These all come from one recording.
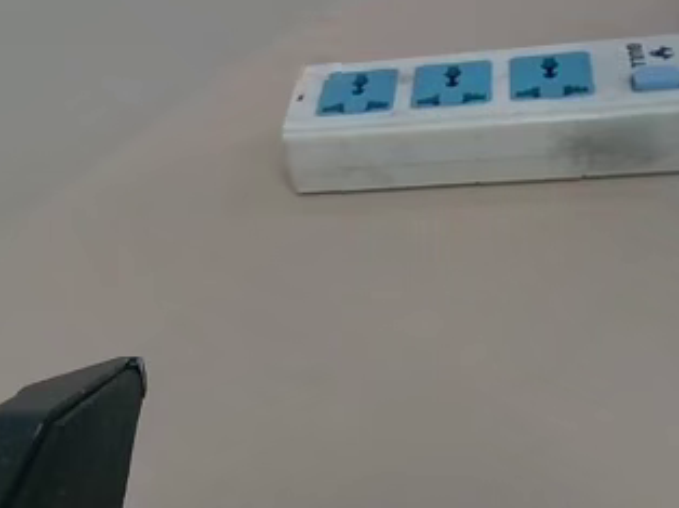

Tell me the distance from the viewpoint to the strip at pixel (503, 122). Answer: 13.6 in.
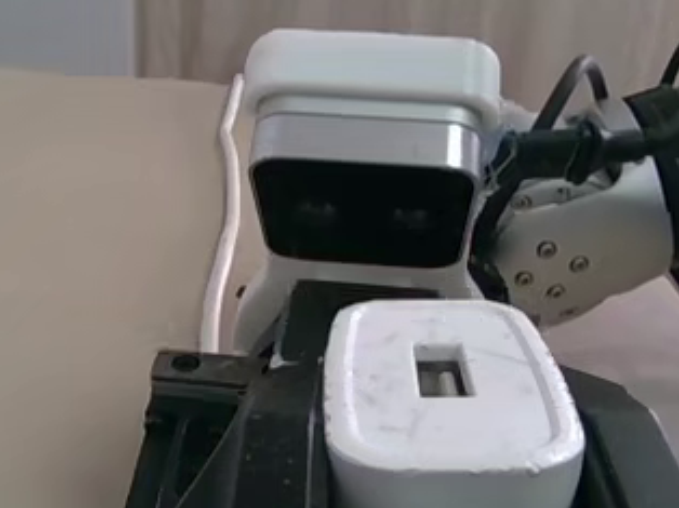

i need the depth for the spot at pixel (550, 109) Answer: 9.2 in.
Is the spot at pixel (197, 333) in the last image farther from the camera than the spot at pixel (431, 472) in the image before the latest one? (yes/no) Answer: Yes.
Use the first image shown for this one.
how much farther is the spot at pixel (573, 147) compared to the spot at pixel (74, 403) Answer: 10.7 in.
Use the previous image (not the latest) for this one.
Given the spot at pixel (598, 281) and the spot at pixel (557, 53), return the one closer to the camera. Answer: The spot at pixel (598, 281).
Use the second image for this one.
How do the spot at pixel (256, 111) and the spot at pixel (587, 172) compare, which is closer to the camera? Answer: The spot at pixel (256, 111).
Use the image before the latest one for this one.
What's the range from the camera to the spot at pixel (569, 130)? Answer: 13.6 in.
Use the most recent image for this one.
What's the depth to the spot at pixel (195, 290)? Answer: 13.9 in.
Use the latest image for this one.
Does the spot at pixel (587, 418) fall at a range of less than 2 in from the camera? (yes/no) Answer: No.
